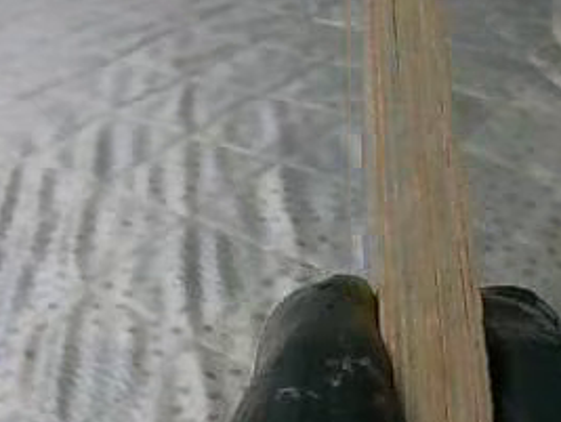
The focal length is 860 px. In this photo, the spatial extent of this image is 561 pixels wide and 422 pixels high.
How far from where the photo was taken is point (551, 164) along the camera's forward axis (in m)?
0.646

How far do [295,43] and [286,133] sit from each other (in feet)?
0.624

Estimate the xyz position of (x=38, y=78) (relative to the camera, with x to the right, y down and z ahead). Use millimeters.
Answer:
(-232, -126, 856)

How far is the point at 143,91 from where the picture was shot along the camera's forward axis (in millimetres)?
812

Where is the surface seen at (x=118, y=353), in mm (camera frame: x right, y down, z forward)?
(-94, 84, 506)

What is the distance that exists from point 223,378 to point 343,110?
33.4 centimetres

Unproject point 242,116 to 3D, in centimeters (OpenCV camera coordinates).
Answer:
(-3.2, -8.1, 74.9)

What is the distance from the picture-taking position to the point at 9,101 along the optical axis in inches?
32.31

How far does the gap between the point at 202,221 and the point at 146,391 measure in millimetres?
170

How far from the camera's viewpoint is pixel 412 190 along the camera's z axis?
86 millimetres

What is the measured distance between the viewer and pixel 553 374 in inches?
2.71

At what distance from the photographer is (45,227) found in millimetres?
631

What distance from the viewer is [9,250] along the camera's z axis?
1.998 feet

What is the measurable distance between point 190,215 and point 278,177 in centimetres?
7.7

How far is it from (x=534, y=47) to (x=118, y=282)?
482 millimetres

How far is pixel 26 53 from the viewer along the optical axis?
916mm

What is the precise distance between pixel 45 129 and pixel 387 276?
71.8cm

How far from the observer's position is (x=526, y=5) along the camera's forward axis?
91.4 cm
